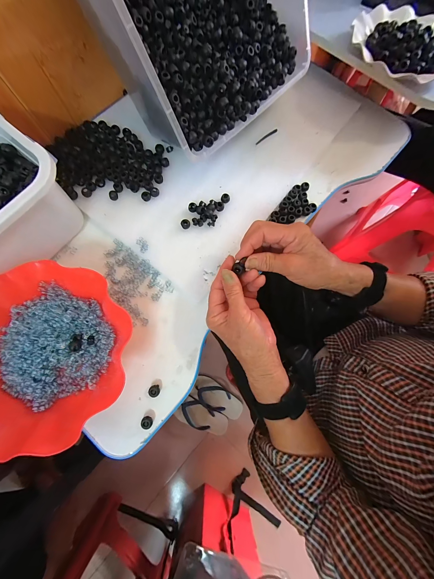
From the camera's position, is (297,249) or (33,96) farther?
(33,96)

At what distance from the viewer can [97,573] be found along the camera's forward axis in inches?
31.89

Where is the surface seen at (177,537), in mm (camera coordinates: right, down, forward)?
(-140, 876, 791)

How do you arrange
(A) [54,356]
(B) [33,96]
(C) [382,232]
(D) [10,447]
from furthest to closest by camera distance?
(C) [382,232]
(B) [33,96]
(A) [54,356]
(D) [10,447]

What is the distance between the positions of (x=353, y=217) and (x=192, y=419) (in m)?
1.174

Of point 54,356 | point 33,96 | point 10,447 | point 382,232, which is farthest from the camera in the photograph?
point 382,232

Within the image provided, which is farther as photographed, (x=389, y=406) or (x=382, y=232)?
(x=382, y=232)

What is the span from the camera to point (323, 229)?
115.8 cm

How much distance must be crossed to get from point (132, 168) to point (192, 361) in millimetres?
342

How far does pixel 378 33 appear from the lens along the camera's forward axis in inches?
14.84

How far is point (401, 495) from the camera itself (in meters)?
0.210

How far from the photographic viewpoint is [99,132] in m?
0.405

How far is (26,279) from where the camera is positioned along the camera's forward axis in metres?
0.307

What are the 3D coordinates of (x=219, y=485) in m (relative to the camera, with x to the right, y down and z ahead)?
(0.010, 0.755, 0.861)

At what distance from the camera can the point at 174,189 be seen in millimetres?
389

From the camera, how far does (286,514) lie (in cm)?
25.5

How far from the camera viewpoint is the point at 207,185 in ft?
1.284

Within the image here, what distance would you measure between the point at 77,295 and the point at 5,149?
0.763 feet

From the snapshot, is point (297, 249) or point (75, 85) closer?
point (297, 249)

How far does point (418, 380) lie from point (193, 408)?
2.576ft

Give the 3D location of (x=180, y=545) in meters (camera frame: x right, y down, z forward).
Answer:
(-0.126, 0.886, 0.774)

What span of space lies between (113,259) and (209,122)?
0.838 ft

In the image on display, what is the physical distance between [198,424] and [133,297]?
0.723 meters
